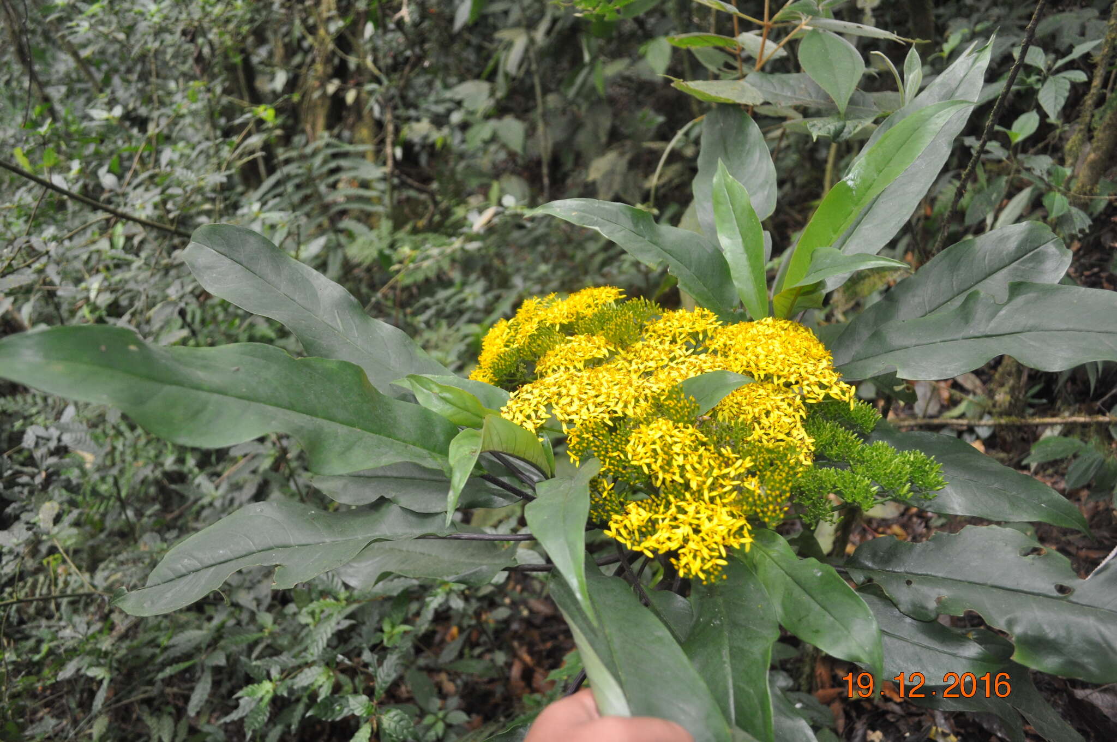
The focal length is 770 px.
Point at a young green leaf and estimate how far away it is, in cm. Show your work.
Pixel: (863, 190)
Edges: (773, 302), (947, 101)
Size in the image = √((947 - 773)² + (302 - 101)²) = 266 px
True size ≈ 10.8 cm
Distance from the camera = focal length · true size / size in the image = 770 · 10.8 / 266 = 31.3 cm
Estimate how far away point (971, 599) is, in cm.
28.2
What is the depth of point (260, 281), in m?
0.323
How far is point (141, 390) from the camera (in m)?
0.231
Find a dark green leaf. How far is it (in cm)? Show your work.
Pixel: (269, 545)
Edges: (113, 601), (437, 516)
Size in the image = √((437 - 113)² + (601 - 516)²) = 335 px
True size ≈ 12.7 cm
Distance from the camera = focal length · true size / size in the image = 770 · 12.7 / 335 = 29.2 cm
